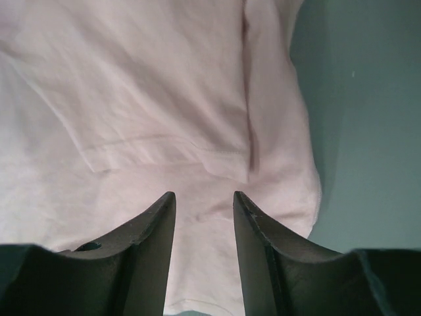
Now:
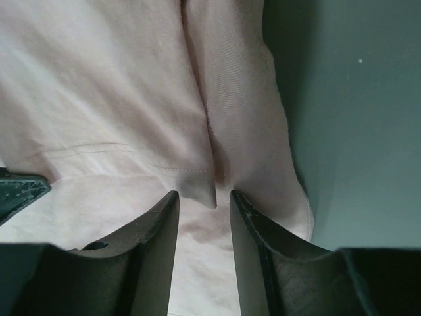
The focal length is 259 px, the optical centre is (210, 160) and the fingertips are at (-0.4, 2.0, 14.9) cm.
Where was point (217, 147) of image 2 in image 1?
[253, 134]
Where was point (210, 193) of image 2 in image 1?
[246, 170]
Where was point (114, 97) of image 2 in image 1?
[176, 97]
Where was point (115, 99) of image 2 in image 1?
[177, 99]
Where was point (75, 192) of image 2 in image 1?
[121, 181]
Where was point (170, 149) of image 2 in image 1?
[218, 136]
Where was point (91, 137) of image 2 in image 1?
[148, 131]
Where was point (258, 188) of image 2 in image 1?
[282, 166]
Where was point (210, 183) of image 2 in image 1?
[247, 162]
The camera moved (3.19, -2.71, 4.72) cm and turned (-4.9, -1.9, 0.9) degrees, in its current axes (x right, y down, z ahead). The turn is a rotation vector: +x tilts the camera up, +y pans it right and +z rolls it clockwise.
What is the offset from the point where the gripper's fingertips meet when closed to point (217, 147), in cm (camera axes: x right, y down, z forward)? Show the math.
In image 1: (253, 134)
Lens distortion: small
Without the rotation = (253, 134) rotated by (4.9, 1.9, -0.9) degrees = (262, 110)
Shift in x = 262 - 217 = 45 px
Pixels from centre = 262 - 210 = 52 px
Depth = (focal length * move right - pixels from centre * move ahead) / shift = (259 * 3.19 - 52 * 4.72) / 45 = (826.21 - 245.44) / 45 = 580.77 / 45 = 12.9 cm
Right of the camera = (x - centre x) * depth / focal length = (217 - 210) * 12.9 / 259 = 0.3 cm
Down from the camera = (y - centre y) * depth / focal length = (147 - 160) * 12.9 / 259 = -0.6 cm
Offset = (right, down, depth) - fingertips = (0.3, -0.6, 12.9) - (-0.4, 2.0, 14.9) = (0.7, -2.6, -2.0) cm
Between the fingers? no
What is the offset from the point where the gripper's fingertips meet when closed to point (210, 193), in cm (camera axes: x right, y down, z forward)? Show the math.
In image 1: (246, 170)
Lens distortion: small
Without the rotation = (246, 170) rotated by (4.9, 1.9, -0.9) degrees = (255, 147)
Shift in y = 147 - 193 = -46 px
Pixels from centre = 147 - 160 = -13 px
Depth = (focal length * move down - pixels from centre * move ahead) / shift = (259 * (-2.71) - (-13) * 4.72) / (-46) = (-701.89 - (-61.36)) / (-46) = -640.53 / (-46) = 13.9 cm
Right of the camera = (x - centre x) * depth / focal length = (210 - 210) * 13.9 / 259 = 0.0 cm
Down from the camera = (y - centre y) * depth / focal length = (193 - 160) * 13.9 / 259 = 1.8 cm
Offset = (right, down, depth) - fingertips = (0.0, 1.8, 13.9) - (-0.4, 2.0, 14.9) = (0.4, -0.2, -1.0) cm
Between the fingers? yes
